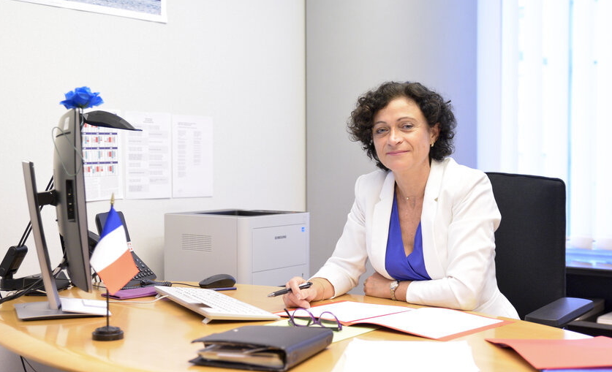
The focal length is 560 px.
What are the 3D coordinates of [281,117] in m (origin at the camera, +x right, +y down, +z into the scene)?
(-0.13, -0.37, 3.02)

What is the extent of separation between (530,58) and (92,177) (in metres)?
2.06

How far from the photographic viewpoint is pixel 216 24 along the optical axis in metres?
2.72

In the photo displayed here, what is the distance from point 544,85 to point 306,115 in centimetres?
123

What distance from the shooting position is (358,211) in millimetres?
1952

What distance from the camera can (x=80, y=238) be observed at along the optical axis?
1.16m

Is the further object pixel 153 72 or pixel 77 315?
pixel 153 72

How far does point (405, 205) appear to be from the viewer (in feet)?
6.30

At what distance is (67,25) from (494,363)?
6.67 ft

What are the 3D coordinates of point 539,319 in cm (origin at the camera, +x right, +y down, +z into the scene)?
(59, 33, 140)

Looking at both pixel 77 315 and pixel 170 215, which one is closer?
pixel 77 315

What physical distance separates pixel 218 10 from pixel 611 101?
1.84 meters

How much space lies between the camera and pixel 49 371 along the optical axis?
2226mm

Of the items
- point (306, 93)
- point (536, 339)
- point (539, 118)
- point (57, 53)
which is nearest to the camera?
point (536, 339)

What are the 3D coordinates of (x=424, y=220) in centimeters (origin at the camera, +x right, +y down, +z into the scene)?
(37, 11, 176)

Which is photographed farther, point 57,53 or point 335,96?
point 335,96

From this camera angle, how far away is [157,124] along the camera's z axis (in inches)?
98.5

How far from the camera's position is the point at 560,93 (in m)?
2.56

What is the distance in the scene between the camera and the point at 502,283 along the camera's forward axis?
1842 millimetres

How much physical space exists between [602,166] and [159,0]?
2.09m

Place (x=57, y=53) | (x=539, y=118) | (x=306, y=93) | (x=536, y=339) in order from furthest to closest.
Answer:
1. (x=306, y=93)
2. (x=539, y=118)
3. (x=57, y=53)
4. (x=536, y=339)

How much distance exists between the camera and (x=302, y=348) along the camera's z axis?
945 mm

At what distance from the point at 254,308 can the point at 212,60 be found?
5.49 feet
